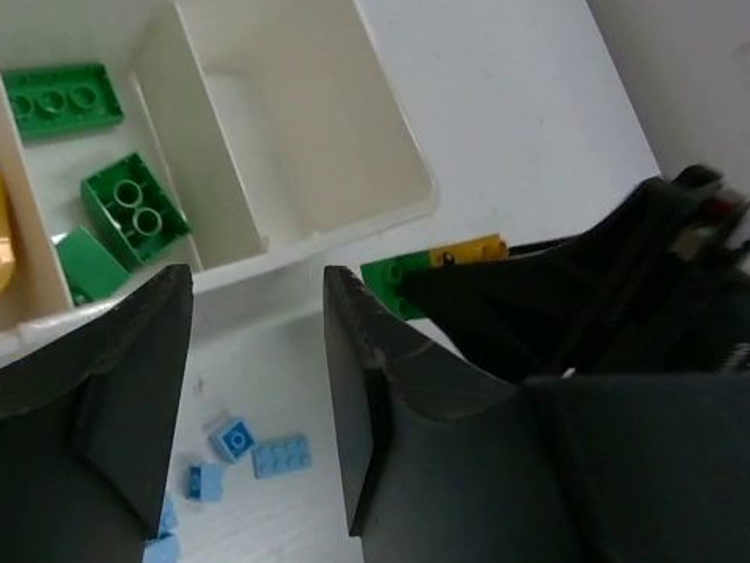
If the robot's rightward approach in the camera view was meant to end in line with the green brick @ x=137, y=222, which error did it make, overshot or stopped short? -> Overshot
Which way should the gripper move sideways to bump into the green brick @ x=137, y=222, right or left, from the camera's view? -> Left
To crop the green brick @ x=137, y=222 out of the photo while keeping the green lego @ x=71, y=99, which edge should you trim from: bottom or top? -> Bottom
